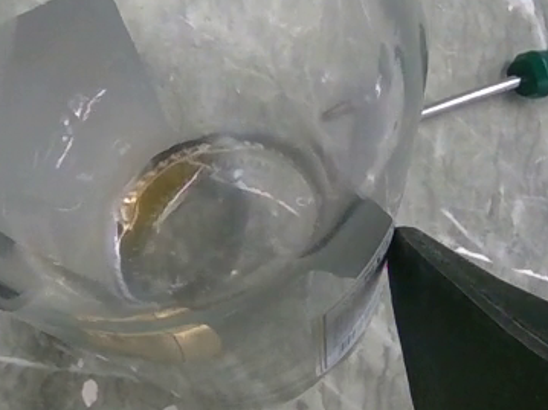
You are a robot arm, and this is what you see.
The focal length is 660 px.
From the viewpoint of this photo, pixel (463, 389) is 10.6 centimeters away.
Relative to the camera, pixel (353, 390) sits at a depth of 25.7 centimeters.
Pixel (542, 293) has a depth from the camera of 28.9 centimeters.
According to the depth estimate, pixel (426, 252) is 12.7 centimeters from the camera.
